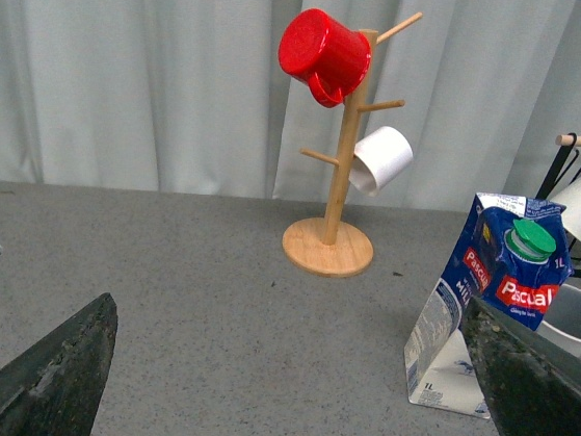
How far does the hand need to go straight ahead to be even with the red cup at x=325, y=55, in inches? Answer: approx. 13.6 in
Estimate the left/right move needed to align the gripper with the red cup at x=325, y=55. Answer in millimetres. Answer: 64 mm to the right
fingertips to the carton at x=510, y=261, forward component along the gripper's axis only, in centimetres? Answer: approx. 16.3 cm
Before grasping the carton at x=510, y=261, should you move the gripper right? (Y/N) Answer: Y
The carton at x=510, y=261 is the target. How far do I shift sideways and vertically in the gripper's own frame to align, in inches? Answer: 6.9 in to the right, 3.7 in down
